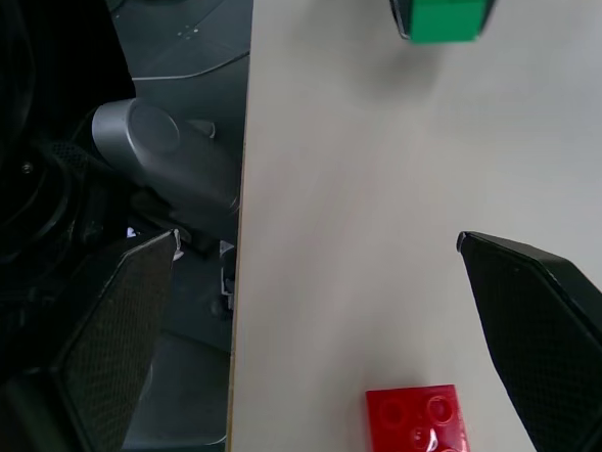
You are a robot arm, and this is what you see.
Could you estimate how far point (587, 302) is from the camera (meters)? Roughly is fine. That's 0.06 m.
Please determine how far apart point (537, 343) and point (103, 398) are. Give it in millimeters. It comes to 73 mm.
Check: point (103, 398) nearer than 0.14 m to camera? yes
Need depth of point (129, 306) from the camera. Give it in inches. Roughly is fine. It's 3 in away.
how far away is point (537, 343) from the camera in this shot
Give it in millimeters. I'd estimate 71 mm.
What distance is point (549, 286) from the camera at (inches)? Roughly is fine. Around 3 in.
